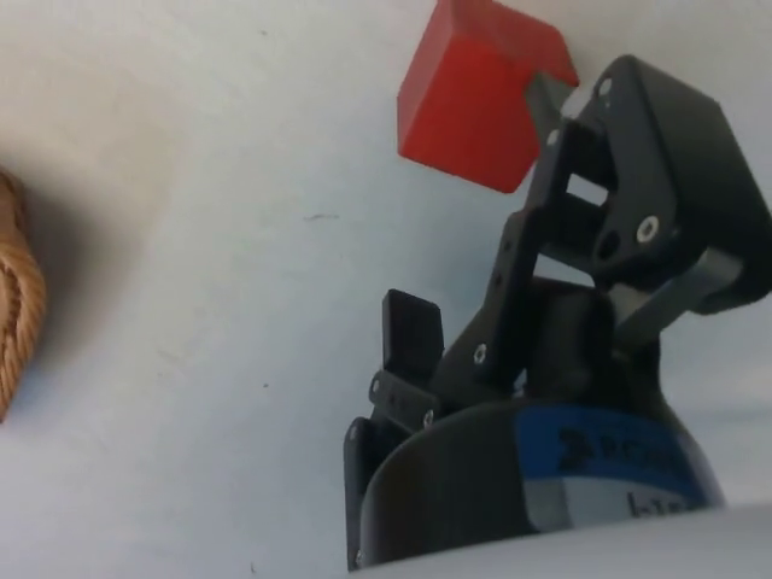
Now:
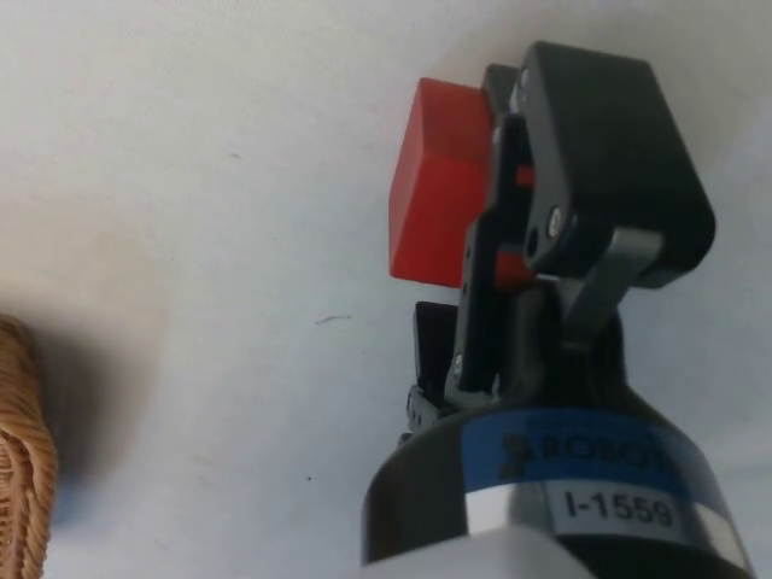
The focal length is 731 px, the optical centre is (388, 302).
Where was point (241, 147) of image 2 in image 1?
[272, 25]
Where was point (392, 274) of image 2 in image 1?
[401, 154]
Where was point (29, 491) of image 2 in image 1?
[9, 337]
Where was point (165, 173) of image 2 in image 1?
[194, 40]
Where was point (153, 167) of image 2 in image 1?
[184, 31]
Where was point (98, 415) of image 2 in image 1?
[72, 291]
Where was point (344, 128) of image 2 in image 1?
[370, 21]
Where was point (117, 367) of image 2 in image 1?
[103, 241]
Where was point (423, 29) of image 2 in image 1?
out of view
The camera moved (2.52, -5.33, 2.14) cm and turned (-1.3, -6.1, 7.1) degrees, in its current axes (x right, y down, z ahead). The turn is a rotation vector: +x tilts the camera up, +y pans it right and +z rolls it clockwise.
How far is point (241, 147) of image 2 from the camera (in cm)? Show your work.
Match in image 1: (272, 25)
Lens distortion: small
Corrected for the turn = (272, 25) rotated by (1.3, 6.1, -7.1) degrees = (316, 21)
Disparity in y = 21 − 147 = -126 px
Pixels from centre = 21 − 302 = -281 px
Depth = (focal length × move down − pixels from centre × move ahead) / disparity = (731 × (-5.33) − (-281) × 2.14) / (-126) = (-3896.23 − (-601.34)) / (-126) = -3294.89 / (-126) = 26.1 cm
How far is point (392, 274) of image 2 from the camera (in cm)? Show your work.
Match in image 1: (401, 154)
Lens distortion: small
Corrected for the turn = (401, 154) rotated by (1.3, 6.1, -7.1) degrees = (460, 130)
Disparity in y = 130 − 274 = -144 px
Pixels from centre = 130 − 302 = -172 px
Depth = (focal length × move down − pixels from centre × move ahead) / disparity = (731 × (-5.33) − (-172) × 2.14) / (-144) = (-3896.23 − (-368.08)) / (-144) = -3528.15 / (-144) = 24.5 cm
